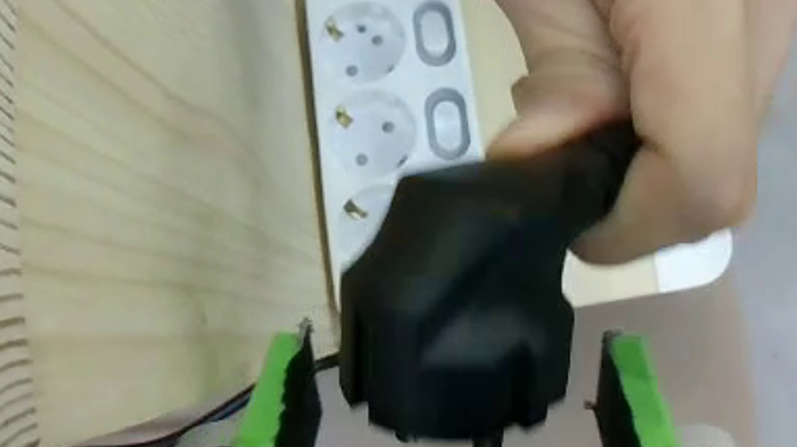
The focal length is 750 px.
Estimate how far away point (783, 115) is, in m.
1.328
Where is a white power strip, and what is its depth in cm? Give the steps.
Location: (394, 92)
Endpoints: (314, 112), (473, 95)
Apparent size = sqrt((473 - 314)**2 + (112 - 95)**2) = 160 px
Real size ~ 6.9 cm
Depth = focal length * real size / apparent size = 750 * 6.9 / 160 = 32.3 cm
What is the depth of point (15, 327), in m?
0.073
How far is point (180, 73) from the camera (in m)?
0.151
